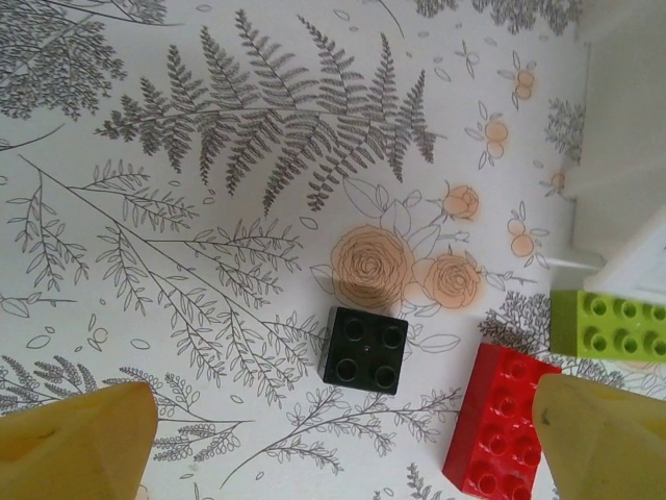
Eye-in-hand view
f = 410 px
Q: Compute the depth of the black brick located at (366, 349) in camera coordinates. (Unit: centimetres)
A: 16.7cm
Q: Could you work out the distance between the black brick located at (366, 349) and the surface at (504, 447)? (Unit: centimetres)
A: 7.3cm
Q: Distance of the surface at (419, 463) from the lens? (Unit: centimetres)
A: 18.5cm
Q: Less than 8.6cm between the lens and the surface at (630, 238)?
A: No
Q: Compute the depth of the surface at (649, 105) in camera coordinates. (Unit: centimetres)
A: 17.5cm
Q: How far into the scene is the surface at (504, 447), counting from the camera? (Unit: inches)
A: 6.7in
